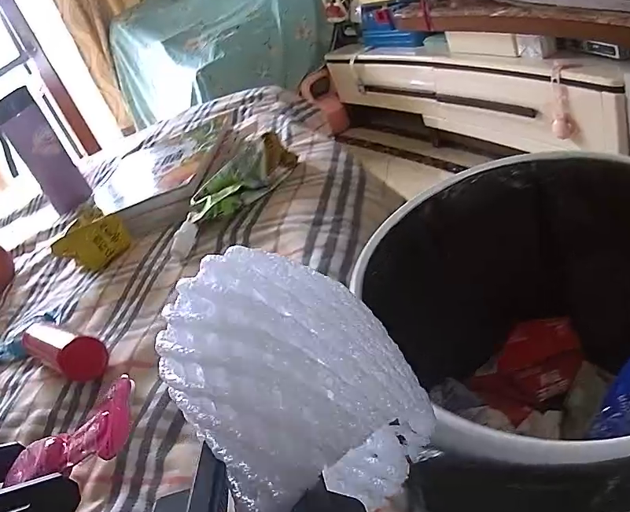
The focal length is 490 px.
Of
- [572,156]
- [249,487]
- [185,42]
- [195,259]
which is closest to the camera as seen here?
[249,487]

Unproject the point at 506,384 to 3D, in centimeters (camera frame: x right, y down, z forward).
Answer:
(12.0, 7.5, 27.5)

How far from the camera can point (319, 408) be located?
0.11 metres

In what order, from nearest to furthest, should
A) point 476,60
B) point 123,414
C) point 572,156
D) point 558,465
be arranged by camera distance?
point 558,465
point 123,414
point 572,156
point 476,60

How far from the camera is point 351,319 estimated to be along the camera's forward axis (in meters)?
0.12

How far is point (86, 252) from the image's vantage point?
398 mm

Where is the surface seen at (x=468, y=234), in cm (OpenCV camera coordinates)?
(9.3, -1.5, 28.4)

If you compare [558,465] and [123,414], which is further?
[123,414]

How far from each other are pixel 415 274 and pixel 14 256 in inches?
21.53

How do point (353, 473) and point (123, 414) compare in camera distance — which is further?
point (123, 414)

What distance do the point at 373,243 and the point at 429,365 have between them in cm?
8.3

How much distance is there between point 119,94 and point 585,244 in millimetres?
2487

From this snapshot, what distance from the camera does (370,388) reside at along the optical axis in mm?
115

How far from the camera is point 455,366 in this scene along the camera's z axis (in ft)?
0.95

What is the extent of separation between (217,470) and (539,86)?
3.803 ft

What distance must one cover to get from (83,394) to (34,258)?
0.31m

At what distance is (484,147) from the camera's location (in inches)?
52.75

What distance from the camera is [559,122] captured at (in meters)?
1.00

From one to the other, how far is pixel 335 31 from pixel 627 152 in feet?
3.94

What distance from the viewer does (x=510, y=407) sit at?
26.7 cm

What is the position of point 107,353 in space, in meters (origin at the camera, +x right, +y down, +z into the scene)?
(-0.127, 0.058, 0.273)

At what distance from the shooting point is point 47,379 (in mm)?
287

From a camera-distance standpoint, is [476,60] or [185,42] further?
[185,42]
